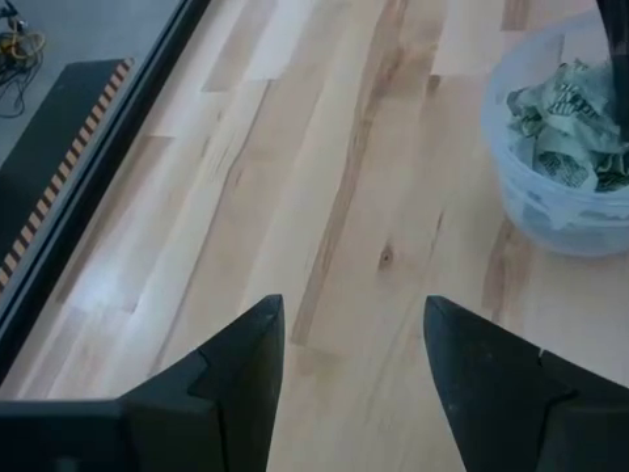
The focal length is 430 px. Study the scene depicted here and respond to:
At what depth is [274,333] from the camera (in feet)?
0.290

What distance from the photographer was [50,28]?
8.144ft

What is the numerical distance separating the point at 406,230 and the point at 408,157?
0.187 feet

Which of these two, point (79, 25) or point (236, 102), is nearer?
point (236, 102)

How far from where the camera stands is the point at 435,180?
0.285 m

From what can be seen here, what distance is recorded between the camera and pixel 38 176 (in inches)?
70.90

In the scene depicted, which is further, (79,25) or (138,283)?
(79,25)

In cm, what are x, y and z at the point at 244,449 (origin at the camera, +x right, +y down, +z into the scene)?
(-1.2, 3.5, 7.0)

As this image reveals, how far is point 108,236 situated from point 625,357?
0.372 meters

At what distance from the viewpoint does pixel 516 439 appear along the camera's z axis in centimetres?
6.5

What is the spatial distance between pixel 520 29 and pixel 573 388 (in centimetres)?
33.4

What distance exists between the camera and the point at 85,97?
77.19 inches

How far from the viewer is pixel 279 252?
0.301m

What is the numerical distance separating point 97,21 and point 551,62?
107.58 inches

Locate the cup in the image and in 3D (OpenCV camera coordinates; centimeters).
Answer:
[603,156], at (12.7, -3.5, 18.5)

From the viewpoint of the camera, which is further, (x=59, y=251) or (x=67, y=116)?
(x=67, y=116)

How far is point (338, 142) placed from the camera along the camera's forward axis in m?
0.327

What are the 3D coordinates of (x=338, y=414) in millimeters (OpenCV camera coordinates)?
(14, 101, 238)
